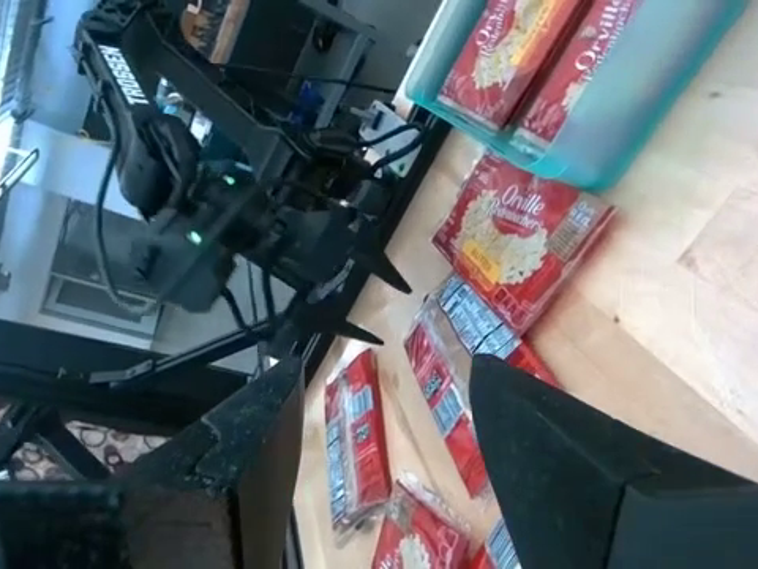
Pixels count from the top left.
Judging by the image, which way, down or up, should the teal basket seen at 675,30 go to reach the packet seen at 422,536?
Down.
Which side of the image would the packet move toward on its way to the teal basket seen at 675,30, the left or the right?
Right.
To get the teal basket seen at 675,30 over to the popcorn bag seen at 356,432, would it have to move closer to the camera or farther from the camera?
Farther.
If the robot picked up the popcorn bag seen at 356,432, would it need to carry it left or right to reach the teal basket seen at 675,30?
Right.
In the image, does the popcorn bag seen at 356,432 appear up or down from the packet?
Up.
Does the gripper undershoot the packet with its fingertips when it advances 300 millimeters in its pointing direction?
No.
